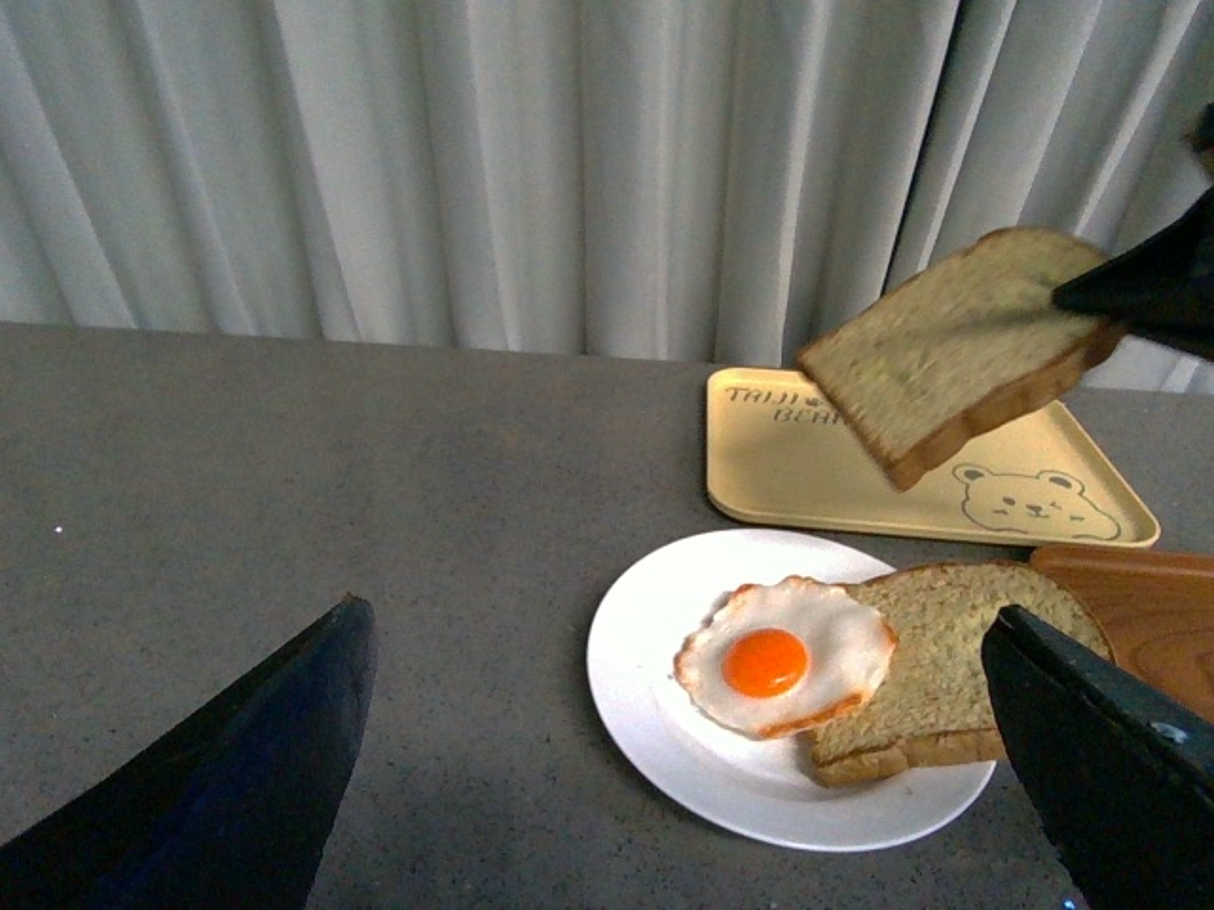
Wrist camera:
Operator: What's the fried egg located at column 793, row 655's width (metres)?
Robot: Around 0.090 metres across.
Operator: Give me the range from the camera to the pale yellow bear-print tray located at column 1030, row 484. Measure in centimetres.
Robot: Roughly 57.0 centimetres.
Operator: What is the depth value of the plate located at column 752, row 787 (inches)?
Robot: It's about 13.3 inches away.
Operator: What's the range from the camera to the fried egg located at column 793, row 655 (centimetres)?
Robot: It's about 37.5 centimetres away.
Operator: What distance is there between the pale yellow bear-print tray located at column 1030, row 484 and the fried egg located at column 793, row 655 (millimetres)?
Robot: ~311 millimetres
